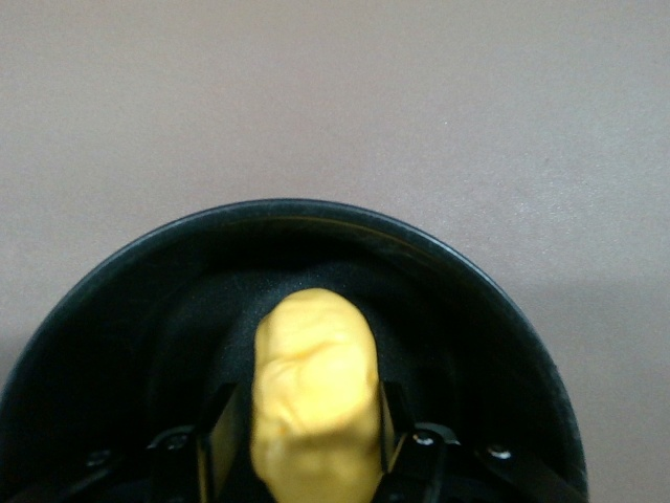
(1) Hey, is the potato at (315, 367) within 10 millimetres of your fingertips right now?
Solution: No.
